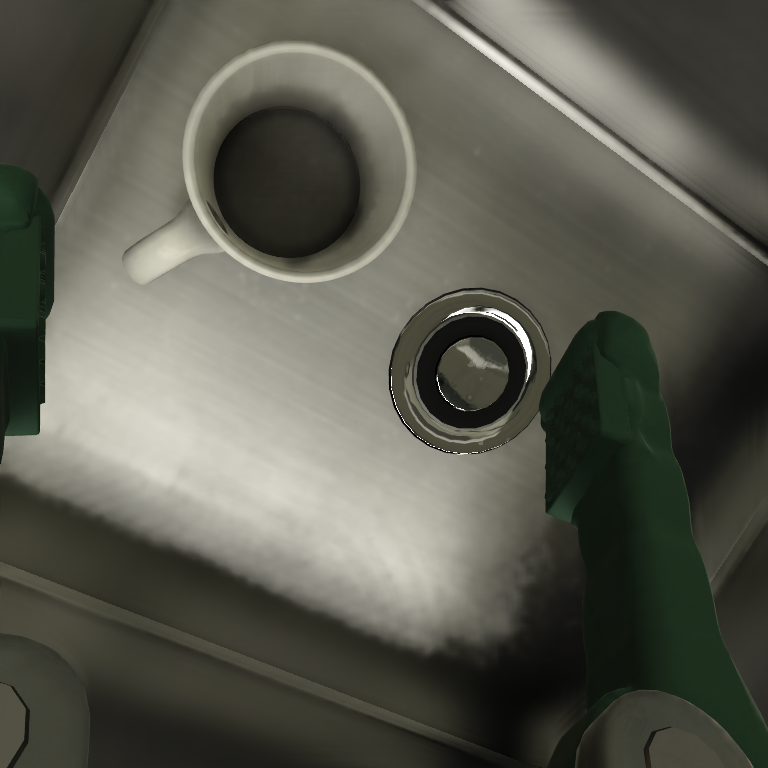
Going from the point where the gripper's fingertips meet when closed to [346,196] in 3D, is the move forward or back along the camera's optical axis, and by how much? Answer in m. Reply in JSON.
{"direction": "forward", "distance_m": 0.184}

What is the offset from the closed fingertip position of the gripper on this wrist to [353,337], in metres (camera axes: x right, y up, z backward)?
(-0.005, 0.008, -0.207)

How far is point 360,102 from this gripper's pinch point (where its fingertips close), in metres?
0.15

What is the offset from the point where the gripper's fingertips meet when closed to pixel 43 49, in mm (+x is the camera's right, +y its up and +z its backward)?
(-104, 97, -90)

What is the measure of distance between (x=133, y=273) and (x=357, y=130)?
4.42 inches

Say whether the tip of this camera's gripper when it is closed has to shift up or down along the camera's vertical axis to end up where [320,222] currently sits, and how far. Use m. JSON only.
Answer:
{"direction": "up", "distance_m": 0.062}

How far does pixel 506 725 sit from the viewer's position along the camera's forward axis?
1.357ft

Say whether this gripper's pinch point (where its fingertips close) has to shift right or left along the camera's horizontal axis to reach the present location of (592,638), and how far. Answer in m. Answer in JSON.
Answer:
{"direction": "right", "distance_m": 0.041}

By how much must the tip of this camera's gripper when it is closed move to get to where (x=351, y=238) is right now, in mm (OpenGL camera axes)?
(-3, 48, -156)

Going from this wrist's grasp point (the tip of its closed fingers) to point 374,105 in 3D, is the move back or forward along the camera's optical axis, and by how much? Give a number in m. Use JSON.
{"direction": "forward", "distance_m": 0.108}

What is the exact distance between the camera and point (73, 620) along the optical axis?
0.33m

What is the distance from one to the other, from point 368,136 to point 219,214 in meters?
0.07

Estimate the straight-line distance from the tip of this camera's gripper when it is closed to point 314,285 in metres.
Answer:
0.20

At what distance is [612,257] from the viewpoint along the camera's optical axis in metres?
0.36

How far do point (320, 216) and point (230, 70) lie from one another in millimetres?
106

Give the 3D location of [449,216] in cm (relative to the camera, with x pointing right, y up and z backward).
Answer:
(3.3, 8.5, -33.8)

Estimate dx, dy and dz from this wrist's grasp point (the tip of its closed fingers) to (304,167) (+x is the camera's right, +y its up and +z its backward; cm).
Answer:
(-2.6, 8.6, -17.8)

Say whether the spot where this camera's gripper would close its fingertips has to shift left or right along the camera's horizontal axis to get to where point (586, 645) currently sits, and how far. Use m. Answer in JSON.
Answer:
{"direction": "right", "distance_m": 0.040}

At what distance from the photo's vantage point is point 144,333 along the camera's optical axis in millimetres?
321

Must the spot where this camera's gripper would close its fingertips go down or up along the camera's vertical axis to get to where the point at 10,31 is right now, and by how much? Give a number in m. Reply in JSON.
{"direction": "up", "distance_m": 0.091}
